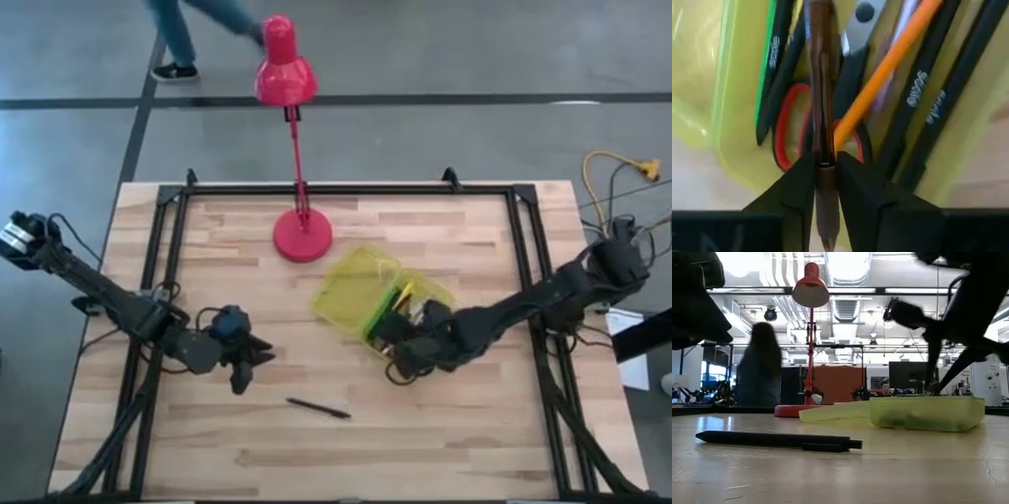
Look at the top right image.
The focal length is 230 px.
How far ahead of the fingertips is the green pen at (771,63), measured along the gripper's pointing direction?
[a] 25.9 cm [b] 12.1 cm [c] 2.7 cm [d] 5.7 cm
[d] 5.7 cm
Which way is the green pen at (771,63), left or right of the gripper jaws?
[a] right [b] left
[b] left
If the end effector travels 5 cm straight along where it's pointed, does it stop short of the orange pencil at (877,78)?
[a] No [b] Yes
[a] No
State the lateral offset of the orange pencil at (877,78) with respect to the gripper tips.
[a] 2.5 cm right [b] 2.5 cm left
[a] 2.5 cm right
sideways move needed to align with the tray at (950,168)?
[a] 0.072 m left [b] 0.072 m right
[b] 0.072 m right
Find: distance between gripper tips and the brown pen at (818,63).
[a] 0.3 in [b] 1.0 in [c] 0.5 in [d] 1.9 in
[d] 1.9 in
